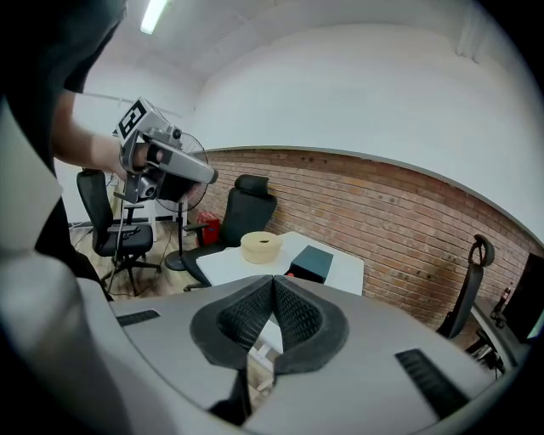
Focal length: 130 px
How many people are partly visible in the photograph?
One
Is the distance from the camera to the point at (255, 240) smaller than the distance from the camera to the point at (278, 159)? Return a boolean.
True
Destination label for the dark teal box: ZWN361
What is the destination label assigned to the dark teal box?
ZWN361
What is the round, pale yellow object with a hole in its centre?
A roll of tape
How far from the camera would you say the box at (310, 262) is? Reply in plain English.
About 21.0 inches from the camera.
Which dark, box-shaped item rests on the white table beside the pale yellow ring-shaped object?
A dark teal box
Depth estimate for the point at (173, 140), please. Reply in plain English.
Around 6.7 inches.
